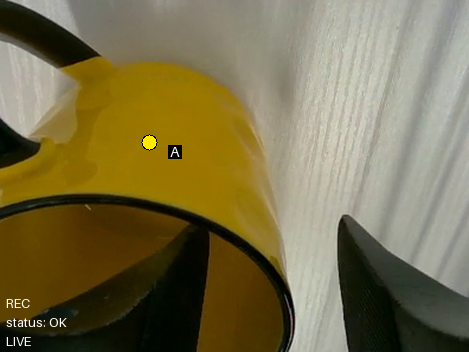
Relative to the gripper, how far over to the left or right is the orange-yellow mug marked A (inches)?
left: 1.1

